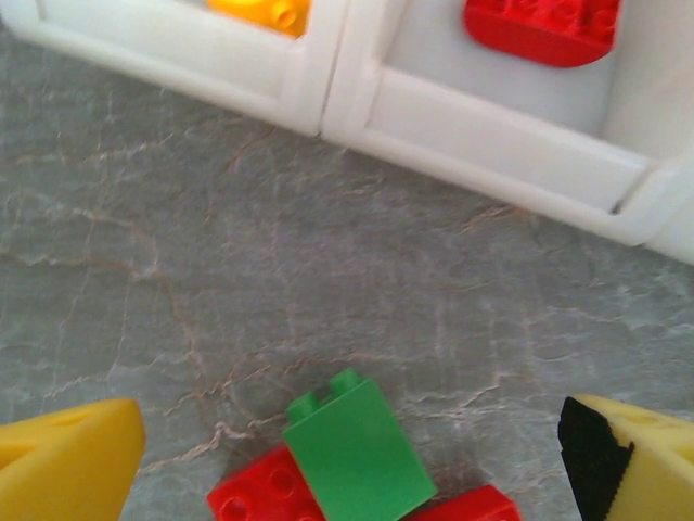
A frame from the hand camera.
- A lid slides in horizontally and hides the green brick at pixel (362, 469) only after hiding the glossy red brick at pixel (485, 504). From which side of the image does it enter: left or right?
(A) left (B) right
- B
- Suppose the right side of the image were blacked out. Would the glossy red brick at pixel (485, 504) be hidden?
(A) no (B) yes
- B
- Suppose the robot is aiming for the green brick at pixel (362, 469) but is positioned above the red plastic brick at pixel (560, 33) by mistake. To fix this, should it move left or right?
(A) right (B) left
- B
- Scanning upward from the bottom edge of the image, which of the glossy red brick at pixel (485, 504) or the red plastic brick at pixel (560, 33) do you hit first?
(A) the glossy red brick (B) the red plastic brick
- A
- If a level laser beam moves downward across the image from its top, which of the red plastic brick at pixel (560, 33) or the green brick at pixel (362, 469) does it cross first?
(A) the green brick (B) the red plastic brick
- B
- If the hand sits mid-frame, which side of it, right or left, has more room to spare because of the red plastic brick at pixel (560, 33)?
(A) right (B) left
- B
